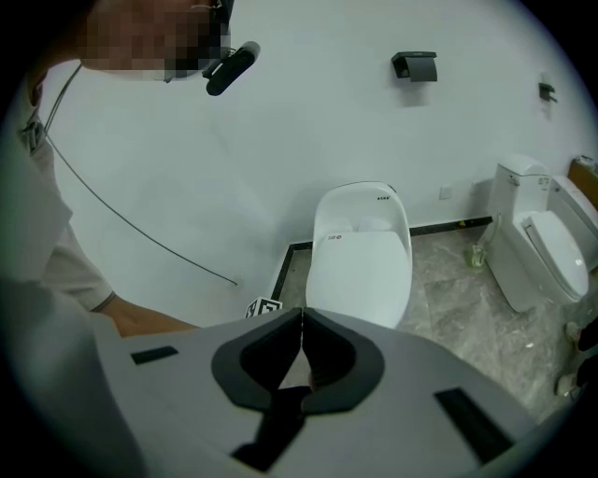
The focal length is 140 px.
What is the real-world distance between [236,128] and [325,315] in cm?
99.3

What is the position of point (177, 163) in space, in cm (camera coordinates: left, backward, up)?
(60.6, -51.1, 37.1)

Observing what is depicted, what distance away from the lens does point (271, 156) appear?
0.766 meters

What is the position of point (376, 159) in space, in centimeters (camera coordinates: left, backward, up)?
(-39.7, -64.3, 42.8)

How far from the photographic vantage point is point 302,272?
1148 mm

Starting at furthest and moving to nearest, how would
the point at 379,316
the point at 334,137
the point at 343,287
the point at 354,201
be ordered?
the point at 334,137, the point at 354,201, the point at 343,287, the point at 379,316

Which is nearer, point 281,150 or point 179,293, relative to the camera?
point 179,293

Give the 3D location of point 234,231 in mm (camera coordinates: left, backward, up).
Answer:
(406, -800, 44)

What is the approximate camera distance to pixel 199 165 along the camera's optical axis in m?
0.623

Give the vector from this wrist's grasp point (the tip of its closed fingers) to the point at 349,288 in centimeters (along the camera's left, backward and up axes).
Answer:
(-17.0, -34.1, -11.1)

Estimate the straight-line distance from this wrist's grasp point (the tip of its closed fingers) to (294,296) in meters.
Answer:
0.981

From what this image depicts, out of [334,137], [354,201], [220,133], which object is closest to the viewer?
[354,201]

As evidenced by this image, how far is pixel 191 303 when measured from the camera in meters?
0.502

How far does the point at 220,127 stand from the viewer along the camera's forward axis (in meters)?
0.664

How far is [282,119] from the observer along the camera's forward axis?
604mm

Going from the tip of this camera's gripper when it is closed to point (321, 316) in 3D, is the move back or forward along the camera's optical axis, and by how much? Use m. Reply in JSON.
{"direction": "back", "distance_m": 0.020}

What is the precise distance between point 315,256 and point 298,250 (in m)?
0.733

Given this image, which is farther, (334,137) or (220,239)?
(220,239)

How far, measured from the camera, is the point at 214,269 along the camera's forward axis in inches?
25.51

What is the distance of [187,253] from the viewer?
533 mm

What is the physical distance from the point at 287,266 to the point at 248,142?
3.243ft

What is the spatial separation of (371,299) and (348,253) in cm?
19.8

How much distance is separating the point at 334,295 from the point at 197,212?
0.725 metres

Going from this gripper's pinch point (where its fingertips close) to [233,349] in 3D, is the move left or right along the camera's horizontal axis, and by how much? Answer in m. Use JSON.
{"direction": "left", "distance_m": 0.024}

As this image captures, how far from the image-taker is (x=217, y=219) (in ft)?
2.315

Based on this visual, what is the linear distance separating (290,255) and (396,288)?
100.5 centimetres
